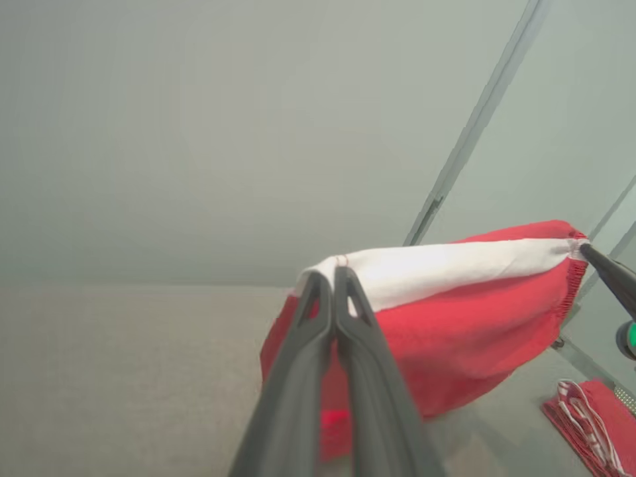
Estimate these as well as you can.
0.45 m — is pixel (x=100, y=354) closer than that to the camera? Answer: yep
0.1 m — is pixel (x=136, y=412) closer than that to the camera? Answer: nope
0.3 m — is pixel (x=167, y=330) closer than that to the camera? Answer: nope
0.6 m — is pixel (x=87, y=423) closer than that to the camera? Answer: yep
0.8 m — is pixel (x=600, y=338) closer than that to the camera? Answer: nope
